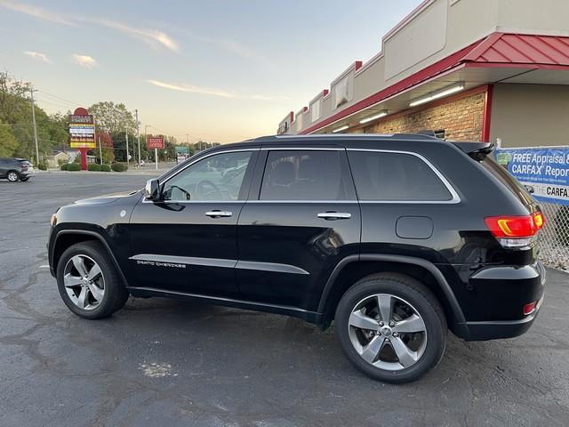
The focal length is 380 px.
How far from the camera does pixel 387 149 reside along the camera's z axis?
9.87ft

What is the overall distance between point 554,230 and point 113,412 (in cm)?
706

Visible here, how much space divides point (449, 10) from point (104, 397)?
33.1 ft

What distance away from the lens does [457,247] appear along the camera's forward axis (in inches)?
105

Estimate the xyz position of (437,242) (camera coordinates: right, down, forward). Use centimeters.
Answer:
(108, 20, 269)

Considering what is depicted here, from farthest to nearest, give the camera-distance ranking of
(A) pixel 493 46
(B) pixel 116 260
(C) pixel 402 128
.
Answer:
(C) pixel 402 128 > (A) pixel 493 46 > (B) pixel 116 260

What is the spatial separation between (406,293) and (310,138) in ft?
4.88

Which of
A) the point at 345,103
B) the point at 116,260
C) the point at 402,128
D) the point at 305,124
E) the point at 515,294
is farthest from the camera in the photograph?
the point at 305,124

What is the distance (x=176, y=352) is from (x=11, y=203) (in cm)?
1486

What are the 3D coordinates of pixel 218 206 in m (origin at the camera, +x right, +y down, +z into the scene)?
(-0.59, -0.06, 3.37)

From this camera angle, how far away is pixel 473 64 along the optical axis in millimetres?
6359

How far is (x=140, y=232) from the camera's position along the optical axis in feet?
11.9

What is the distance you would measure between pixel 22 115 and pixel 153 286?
85061 mm

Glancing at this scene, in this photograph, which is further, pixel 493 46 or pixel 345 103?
pixel 345 103

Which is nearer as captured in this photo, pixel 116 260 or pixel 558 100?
pixel 116 260

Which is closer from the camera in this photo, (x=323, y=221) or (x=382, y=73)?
(x=323, y=221)

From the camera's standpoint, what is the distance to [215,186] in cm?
361

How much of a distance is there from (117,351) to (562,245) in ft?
22.6

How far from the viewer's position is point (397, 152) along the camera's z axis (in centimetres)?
297

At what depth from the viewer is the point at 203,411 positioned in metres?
2.57

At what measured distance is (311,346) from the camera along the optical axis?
3.47 m

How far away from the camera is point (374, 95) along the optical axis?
1240cm

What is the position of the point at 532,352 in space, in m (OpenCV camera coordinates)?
(2.19, 1.23, 3.37)
